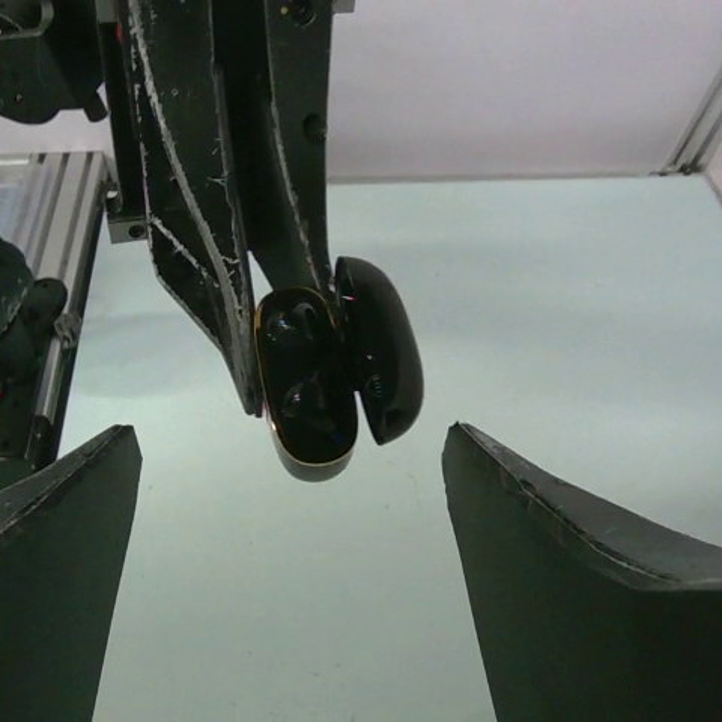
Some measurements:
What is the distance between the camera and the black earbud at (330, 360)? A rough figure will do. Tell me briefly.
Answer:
Roughly 166 mm.
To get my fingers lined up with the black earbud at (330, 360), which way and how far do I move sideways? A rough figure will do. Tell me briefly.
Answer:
About 10 mm right, I think.
